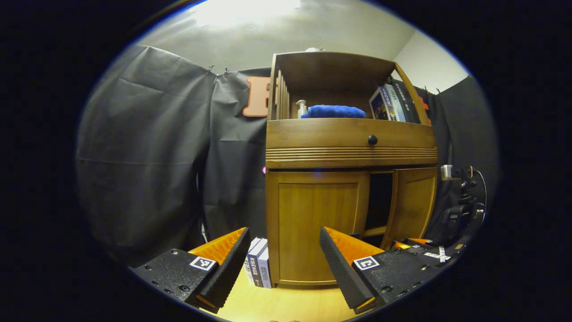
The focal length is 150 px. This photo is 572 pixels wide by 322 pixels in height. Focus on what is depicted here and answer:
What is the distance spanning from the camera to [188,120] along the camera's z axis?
55.0 centimetres

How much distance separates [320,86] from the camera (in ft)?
2.181

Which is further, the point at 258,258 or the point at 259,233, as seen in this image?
the point at 259,233

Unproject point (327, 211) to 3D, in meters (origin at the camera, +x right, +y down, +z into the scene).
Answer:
(0.105, 0.139, 0.327)

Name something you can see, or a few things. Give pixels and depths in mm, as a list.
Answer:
- blue towel (333, 112): 364 mm
- bottle (302, 108): 590 mm
- wooden shoe cabinet (348, 152): 314 mm
- black knob (372, 140): 293 mm

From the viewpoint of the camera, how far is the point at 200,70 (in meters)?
0.594

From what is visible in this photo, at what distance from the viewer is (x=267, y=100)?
784mm

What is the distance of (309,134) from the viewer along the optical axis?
1.106 feet

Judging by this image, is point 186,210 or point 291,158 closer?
point 291,158

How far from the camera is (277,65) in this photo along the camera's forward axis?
1.616ft

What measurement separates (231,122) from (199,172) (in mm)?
356

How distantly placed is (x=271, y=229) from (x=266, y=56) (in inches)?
46.59

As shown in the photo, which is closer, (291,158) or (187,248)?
(291,158)

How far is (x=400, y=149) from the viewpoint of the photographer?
0.939 ft

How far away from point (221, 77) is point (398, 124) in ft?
3.480

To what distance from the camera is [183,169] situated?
19.29 inches

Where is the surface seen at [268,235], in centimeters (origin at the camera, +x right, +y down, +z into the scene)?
(-4.8, 23.2, 34.7)

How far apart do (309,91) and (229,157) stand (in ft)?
1.959
